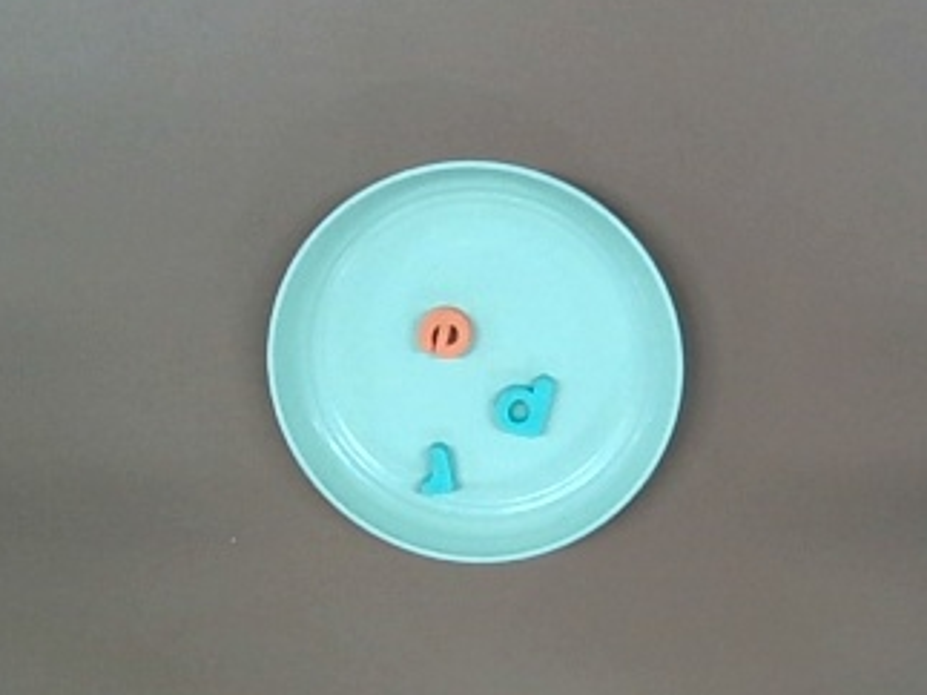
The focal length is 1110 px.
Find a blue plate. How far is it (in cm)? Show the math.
Location: (500, 452)
Edge pixels: (268, 361), (681, 361)
Size in the image = 681 − 268 = 413 px
Real size ≈ 19.8 cm
Depth = focal length × real size ÷ size in the image = 1110 × 19.8 ÷ 413 = 53.2 cm
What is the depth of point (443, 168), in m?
0.51
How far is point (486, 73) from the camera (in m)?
0.52
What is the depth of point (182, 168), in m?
0.54
